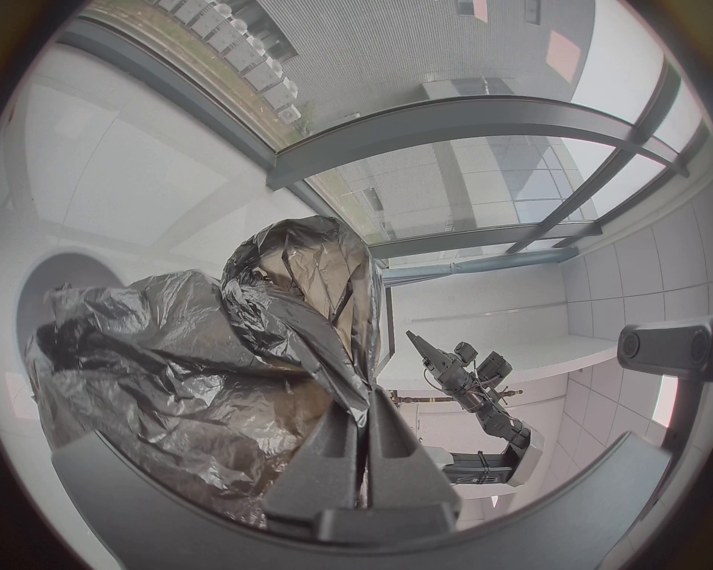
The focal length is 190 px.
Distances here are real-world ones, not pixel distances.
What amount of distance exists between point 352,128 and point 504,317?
3179 millimetres

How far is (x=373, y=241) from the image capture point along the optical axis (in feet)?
6.235

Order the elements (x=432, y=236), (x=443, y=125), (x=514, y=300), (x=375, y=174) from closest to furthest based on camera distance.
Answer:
(x=443, y=125)
(x=375, y=174)
(x=432, y=236)
(x=514, y=300)

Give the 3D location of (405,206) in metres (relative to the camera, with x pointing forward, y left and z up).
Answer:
(1.300, -0.353, 0.561)

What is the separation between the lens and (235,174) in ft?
1.988

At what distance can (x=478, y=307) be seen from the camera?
105.98 inches

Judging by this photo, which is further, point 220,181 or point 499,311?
point 499,311

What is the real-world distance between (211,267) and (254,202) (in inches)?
13.32

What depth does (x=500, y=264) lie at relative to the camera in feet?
7.718

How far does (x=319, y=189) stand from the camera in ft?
3.536

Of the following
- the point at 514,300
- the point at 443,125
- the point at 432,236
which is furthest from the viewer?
the point at 514,300

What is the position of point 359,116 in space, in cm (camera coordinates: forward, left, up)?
(61.8, -1.4, 67.2)

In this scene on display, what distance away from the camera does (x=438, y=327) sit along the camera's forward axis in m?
2.852

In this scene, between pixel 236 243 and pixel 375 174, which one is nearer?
pixel 236 243

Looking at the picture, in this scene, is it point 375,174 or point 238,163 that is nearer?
point 238,163

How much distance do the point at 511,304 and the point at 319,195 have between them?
3075 mm

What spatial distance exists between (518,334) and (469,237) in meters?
1.984

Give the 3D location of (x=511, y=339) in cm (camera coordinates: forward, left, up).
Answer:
(237.6, -233.0, -82.5)

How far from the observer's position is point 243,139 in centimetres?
56.7

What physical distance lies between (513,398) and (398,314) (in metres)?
2.392

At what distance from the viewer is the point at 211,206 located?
0.521 metres

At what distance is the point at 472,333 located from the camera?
8.649ft

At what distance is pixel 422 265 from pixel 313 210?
2.175 metres
